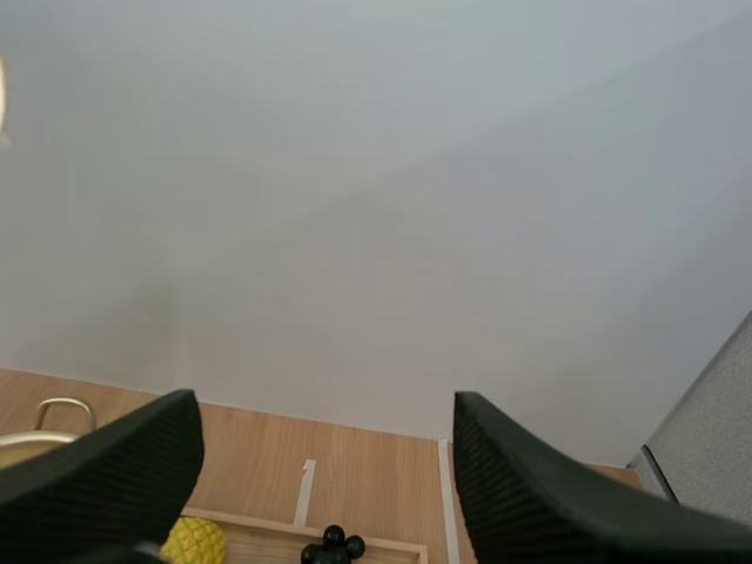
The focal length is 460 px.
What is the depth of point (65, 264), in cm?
46.7
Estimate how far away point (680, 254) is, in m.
0.434
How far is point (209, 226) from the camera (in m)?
0.435
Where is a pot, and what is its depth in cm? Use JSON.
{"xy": [37, 432], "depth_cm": 41.4}
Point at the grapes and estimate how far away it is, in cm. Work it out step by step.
Location: (330, 543)
Edge pixels: (308, 544), (364, 544)
Apparent size = 364 - 308 = 56 px
True size: about 5.3 cm
Distance from the camera = focal length * true size / apparent size = 460 * 5.3 / 56 = 43.5 cm
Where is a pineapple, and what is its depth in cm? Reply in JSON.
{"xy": [193, 541], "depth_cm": 37.4}
